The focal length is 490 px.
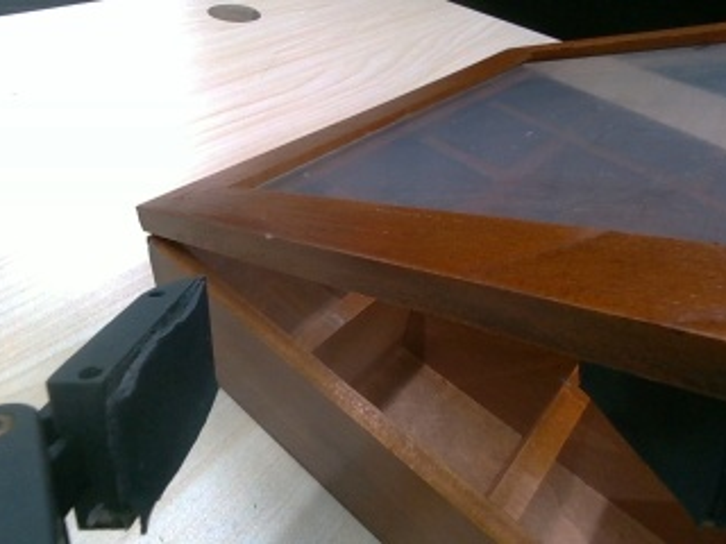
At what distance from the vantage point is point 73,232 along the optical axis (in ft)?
0.749

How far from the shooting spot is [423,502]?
0.389 ft

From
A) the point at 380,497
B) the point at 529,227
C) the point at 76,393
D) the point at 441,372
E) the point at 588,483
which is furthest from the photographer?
the point at 441,372

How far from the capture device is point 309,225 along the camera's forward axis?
0.377 feet

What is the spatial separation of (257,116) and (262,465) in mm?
239

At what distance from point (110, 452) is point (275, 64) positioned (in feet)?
1.244

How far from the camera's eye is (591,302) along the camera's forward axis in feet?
0.222

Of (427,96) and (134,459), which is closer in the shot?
(134,459)

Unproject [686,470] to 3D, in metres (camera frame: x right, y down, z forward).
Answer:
(0.045, 0.027, 0.069)

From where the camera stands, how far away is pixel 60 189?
0.816 feet

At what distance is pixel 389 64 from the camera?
420 millimetres

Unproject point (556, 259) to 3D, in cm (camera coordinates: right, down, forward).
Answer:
(3.1, -0.2, 7.9)

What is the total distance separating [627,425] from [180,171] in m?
0.256

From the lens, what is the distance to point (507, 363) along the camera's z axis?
17.5cm

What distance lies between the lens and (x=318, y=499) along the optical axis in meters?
0.159

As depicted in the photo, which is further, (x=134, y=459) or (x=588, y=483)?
(x=588, y=483)

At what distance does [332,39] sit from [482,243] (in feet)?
1.362

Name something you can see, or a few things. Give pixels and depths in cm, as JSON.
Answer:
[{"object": "lid", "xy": [550, 261], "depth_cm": 7.9}, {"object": "box wall", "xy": [323, 397], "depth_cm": 12.9}]
